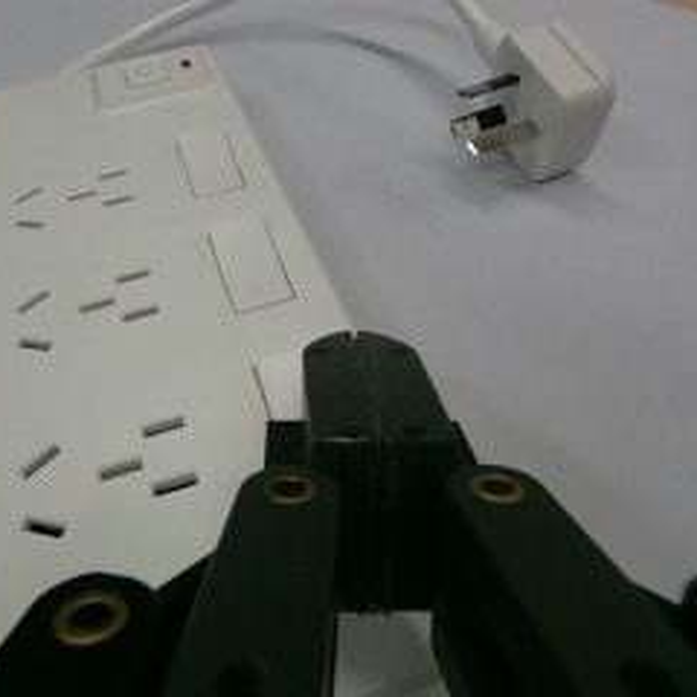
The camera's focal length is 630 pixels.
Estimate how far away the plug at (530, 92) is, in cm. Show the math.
Real span ~ 3.5 cm
Opposite edges: (491, 75), (602, 125)
Span in pixels = sqrt((602 - 491)**2 + (125 - 75)**2) = 122 px
Distance from the camera = focal length * real span / span in pixels = 630 * 3.5 / 122 = 18.1 cm
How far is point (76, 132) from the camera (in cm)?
19.1
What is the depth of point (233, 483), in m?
0.109
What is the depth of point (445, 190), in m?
0.197
